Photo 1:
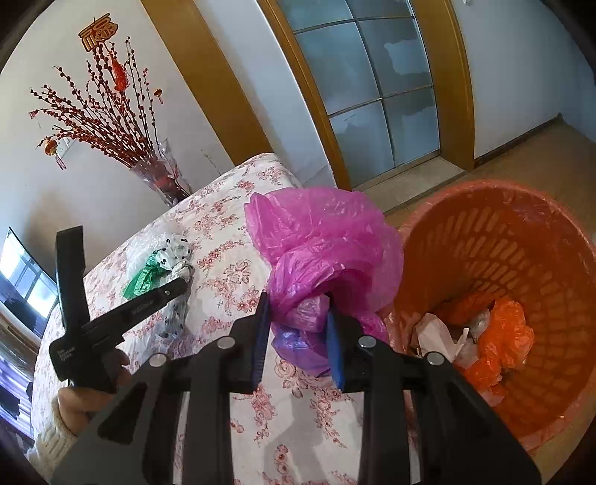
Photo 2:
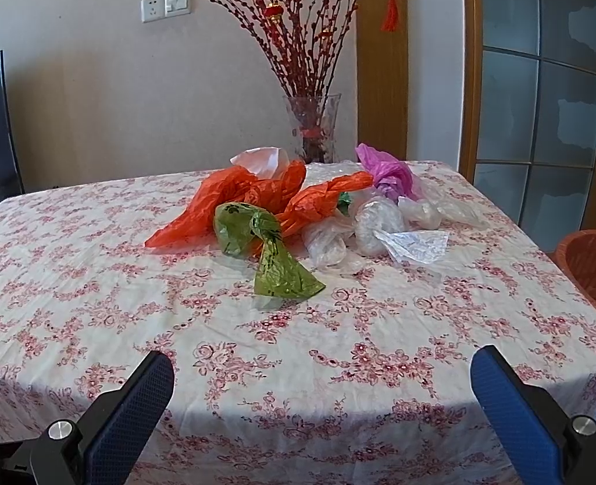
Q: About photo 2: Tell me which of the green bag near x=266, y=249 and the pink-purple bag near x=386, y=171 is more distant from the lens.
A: the pink-purple bag
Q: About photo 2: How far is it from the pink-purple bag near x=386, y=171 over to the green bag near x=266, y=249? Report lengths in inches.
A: about 8.3 inches
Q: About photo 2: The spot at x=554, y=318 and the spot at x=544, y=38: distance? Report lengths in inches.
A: about 61.8 inches
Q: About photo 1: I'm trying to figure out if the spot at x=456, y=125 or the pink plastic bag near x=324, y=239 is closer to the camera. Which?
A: the pink plastic bag near x=324, y=239
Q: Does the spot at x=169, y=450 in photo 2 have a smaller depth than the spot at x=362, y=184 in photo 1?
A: yes
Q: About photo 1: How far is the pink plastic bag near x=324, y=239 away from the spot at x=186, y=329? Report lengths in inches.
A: about 7.5 inches
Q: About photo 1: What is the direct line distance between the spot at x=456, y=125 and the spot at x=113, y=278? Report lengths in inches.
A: about 71.6 inches
